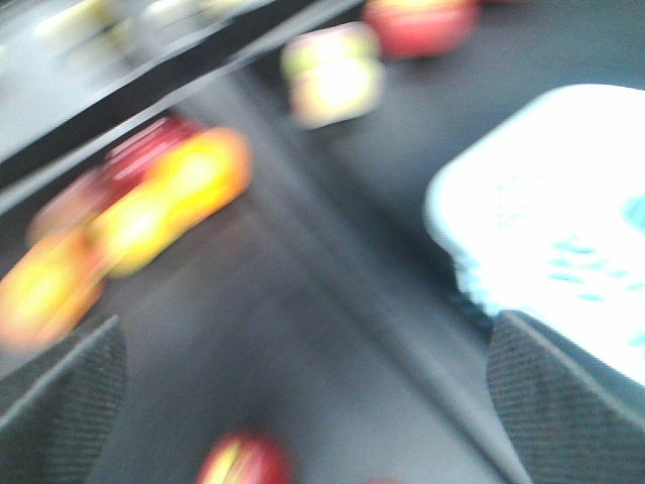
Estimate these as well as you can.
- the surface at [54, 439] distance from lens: 76 mm.
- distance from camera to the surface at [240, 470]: 389 mm.
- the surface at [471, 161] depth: 405 mm.
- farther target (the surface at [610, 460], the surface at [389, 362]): The surface at [389, 362].
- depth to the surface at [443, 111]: 658 mm.
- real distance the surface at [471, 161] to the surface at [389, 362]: 204 mm.
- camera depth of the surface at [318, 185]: 630 mm.
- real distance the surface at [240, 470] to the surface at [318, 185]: 345 mm.
